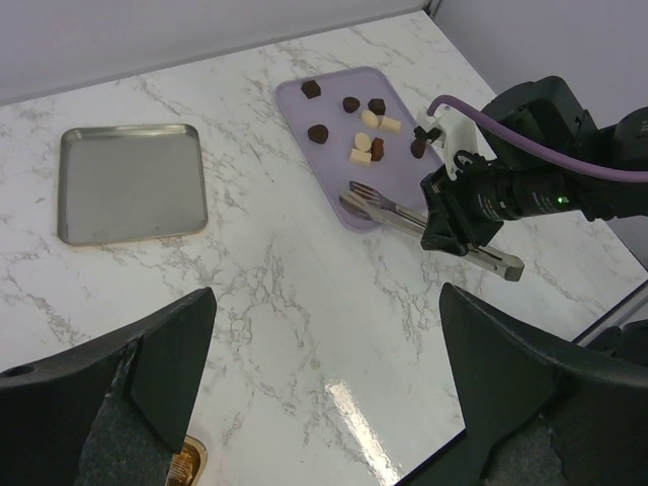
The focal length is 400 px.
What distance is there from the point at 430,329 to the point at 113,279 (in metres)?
0.426

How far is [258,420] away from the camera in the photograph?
0.465 m

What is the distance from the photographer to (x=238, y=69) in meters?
0.683

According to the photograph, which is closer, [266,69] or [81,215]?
[81,215]

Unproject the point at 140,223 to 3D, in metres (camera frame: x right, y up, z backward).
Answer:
(-0.256, 0.029, -0.533)

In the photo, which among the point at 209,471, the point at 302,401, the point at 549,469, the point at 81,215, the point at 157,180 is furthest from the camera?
the point at 157,180

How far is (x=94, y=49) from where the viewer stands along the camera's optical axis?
580 millimetres

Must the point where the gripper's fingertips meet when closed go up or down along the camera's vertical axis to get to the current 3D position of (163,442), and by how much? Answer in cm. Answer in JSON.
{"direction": "down", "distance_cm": 3.3}

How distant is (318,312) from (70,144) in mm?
426

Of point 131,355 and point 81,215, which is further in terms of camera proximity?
point 81,215

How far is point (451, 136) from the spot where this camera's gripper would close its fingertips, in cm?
30.4

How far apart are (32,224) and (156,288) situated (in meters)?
0.180

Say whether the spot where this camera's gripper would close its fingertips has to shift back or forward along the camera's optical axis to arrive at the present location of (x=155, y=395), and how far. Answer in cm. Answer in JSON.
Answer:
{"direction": "back", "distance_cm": 5.1}

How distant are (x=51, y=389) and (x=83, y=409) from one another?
0.010 m

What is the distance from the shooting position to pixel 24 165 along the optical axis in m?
0.533

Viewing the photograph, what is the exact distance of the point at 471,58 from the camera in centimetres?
87.2

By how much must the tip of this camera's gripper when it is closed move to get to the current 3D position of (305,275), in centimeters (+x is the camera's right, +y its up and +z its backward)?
(-3.2, -2.4, -40.2)

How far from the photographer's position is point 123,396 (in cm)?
8.3

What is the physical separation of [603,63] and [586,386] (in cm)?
80.9

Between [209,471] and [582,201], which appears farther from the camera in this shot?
[209,471]

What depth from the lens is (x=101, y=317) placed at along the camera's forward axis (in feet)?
1.558

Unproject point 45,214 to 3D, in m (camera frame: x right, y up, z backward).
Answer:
(-0.371, 0.040, -0.511)

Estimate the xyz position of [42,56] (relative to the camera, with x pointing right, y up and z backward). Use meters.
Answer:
(-0.404, 0.265, -0.550)

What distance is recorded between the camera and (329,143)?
2.144 feet

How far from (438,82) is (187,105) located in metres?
0.477

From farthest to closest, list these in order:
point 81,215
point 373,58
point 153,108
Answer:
1. point 373,58
2. point 153,108
3. point 81,215

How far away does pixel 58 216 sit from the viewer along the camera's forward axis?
0.508 meters
